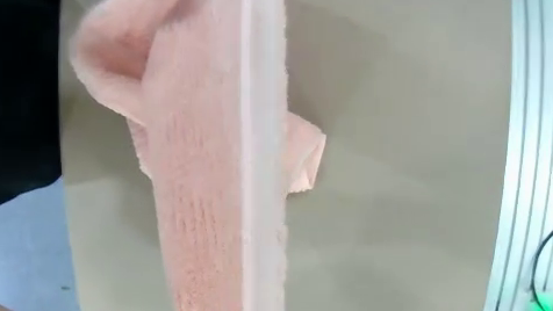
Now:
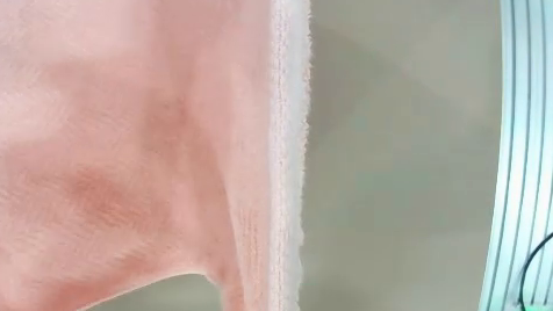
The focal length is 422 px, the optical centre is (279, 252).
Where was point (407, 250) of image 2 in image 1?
[417, 235]
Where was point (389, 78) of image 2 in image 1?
[400, 70]
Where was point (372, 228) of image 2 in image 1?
[384, 213]
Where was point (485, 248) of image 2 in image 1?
[493, 235]
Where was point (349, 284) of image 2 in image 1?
[361, 267]
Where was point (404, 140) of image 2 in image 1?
[415, 130]
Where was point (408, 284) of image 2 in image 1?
[418, 268]
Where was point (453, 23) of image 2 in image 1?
[463, 16]
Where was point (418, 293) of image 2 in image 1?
[429, 276]
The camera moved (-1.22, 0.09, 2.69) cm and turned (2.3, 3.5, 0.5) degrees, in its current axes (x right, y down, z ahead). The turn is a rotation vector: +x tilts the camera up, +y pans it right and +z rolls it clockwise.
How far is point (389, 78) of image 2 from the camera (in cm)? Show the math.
Match in image 1: (400, 70)
Lens distortion: too large to triangulate
Depth by eye ≈ 44.2 cm
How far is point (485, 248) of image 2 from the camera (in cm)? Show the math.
Match in image 1: (493, 235)
Lens distortion: too large to triangulate
Depth by eye ≈ 49.0 cm
